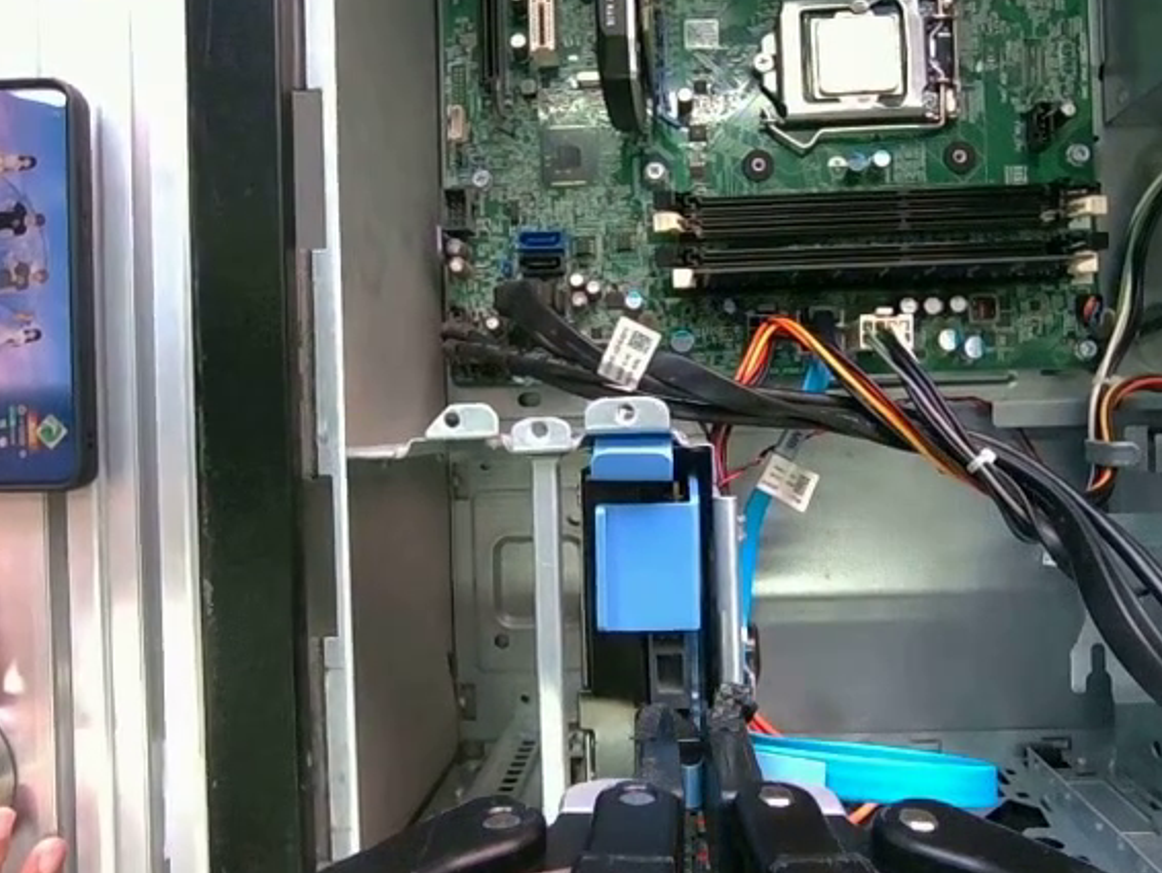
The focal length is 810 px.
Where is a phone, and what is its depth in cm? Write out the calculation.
Location: (40, 401)
Opposite edges: (41, 81), (41, 489)
Apparent size = 489 - 81 = 408 px
Real size ≈ 16.5 cm
Distance = focal length · real size / apparent size = 810 · 16.5 / 408 = 32.8 cm
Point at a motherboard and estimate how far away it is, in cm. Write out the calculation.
Location: (719, 124)
Opposite edges: (446, 146), (1095, 146)
Apparent size = 1095 - 446 = 649 px
Real size ≈ 24.3 cm
Distance = focal length · real size / apparent size = 810 · 24.3 / 649 = 30.3 cm
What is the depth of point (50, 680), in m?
0.338
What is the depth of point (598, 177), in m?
0.307
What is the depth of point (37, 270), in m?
0.324
